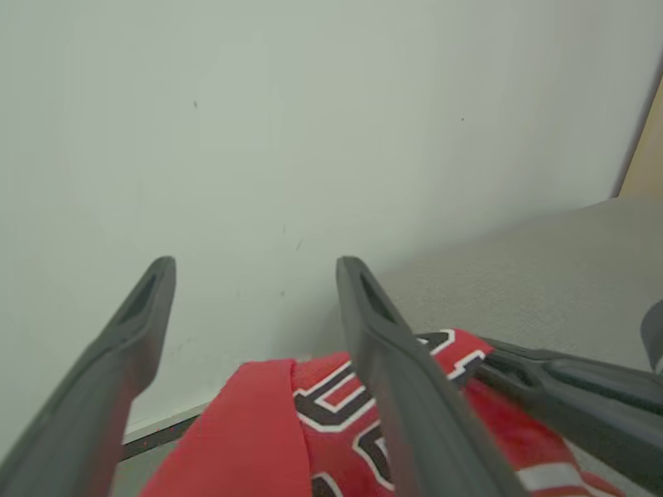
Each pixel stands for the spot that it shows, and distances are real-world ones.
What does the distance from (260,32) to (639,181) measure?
3.681ft

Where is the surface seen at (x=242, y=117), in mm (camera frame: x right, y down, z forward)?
(-125, -188, 567)

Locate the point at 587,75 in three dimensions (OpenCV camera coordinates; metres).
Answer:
(0.644, -0.439, 1.130)

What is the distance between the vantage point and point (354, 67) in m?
0.661

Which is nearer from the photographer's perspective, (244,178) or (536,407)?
(536,407)

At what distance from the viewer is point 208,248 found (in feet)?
2.004

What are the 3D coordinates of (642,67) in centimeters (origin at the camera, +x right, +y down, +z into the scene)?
(89.0, -52.1, 129.4)

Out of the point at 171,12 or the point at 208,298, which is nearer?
the point at 171,12

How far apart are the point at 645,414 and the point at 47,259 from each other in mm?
561

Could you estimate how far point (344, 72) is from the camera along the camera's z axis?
653mm

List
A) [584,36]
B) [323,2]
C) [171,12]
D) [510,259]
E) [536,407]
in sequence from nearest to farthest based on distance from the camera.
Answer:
[536,407]
[171,12]
[323,2]
[510,259]
[584,36]

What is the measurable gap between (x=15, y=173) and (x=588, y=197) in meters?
1.479

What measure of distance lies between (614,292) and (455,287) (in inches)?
9.64

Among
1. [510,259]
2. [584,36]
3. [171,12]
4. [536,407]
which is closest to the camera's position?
[536,407]

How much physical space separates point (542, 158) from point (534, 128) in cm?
11.7

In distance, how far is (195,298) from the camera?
2.071 feet

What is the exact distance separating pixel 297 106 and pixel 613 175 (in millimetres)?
1313

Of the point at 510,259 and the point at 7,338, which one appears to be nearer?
the point at 7,338

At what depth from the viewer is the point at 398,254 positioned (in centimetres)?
93.1

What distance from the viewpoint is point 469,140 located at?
3.054 feet

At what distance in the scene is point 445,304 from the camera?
2.013ft

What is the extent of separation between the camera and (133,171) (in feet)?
1.619

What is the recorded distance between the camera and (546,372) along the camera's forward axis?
0.162 metres
